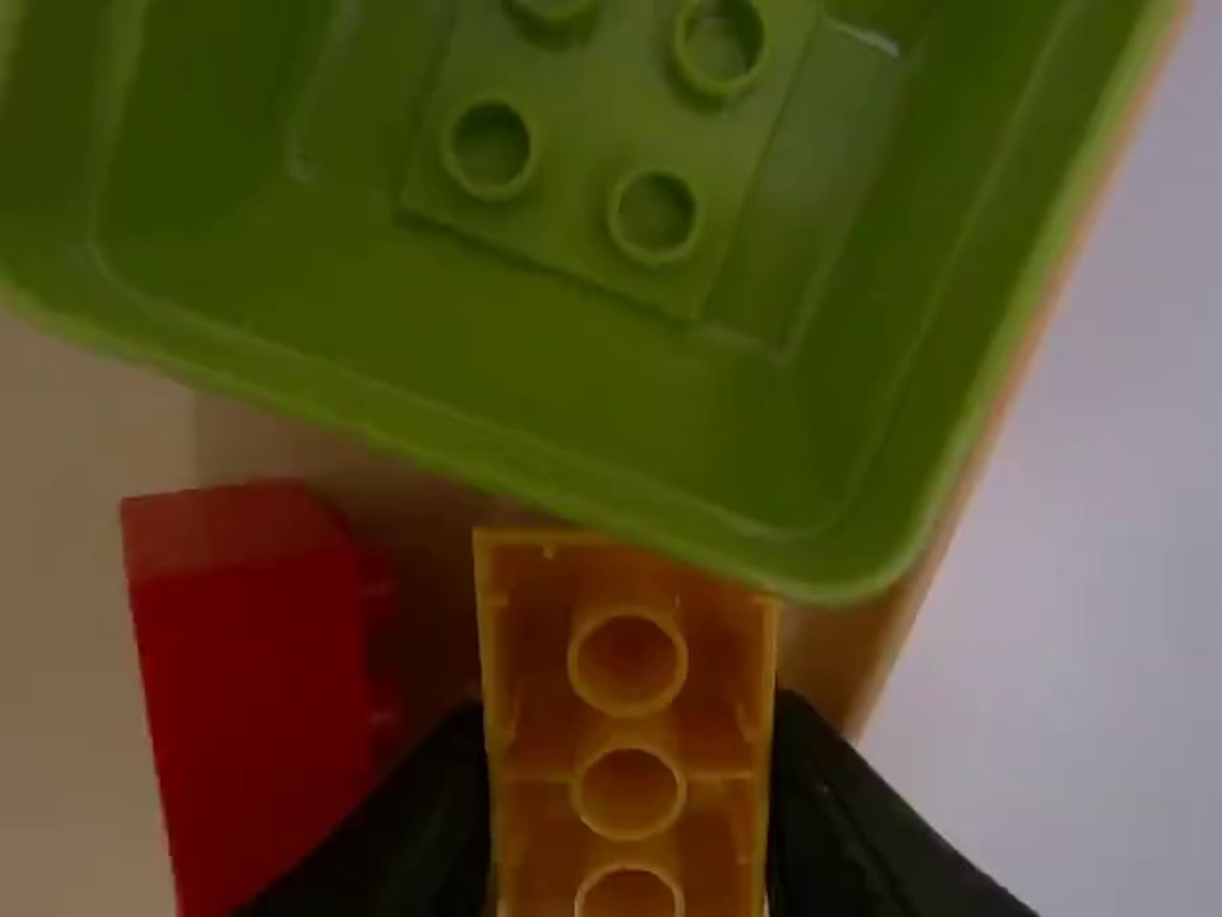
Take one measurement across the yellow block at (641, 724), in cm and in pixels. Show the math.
True size ≈ 3.1 cm
Endpoints: (485, 724), (772, 724)
Size in the image = 772 - 485 = 287 px
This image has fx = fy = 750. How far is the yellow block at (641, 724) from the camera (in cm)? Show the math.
Distance = focal length * true size / size in the image = 750 * 3.1 / 287 = 8.1 cm
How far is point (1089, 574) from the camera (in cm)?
10.7
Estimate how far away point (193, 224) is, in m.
0.059
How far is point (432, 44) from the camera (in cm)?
6.6
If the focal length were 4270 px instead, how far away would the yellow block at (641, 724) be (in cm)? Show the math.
Distance = focal length * true size / size in the image = 4270 * 3.1 / 287 = 46.1 cm
